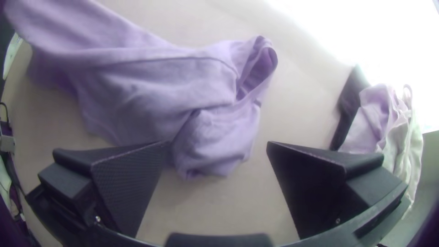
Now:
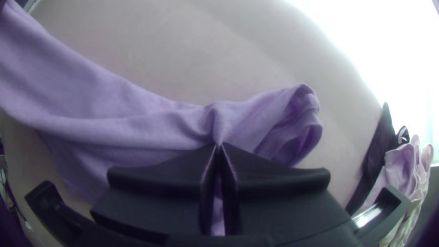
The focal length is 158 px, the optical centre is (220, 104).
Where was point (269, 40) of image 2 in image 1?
[237, 11]
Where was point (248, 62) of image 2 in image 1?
[222, 25]
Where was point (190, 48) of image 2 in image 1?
[184, 19]
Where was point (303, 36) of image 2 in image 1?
[264, 8]
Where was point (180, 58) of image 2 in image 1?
[177, 25]
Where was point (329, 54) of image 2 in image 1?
[288, 19]
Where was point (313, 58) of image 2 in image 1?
[273, 21]
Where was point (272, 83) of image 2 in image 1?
[239, 36]
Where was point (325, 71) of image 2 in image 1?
[284, 29]
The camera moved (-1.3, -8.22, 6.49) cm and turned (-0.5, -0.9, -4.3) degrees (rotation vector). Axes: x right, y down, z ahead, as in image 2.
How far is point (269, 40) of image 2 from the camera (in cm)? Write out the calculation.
Same point in image 1: (237, 11)
Lens distortion: too large to triangulate
Estimated depth ≈ 16.7 cm
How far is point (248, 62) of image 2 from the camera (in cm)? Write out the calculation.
Same point in image 1: (222, 25)
Lens distortion: too large to triangulate
Estimated depth ≈ 15.7 cm
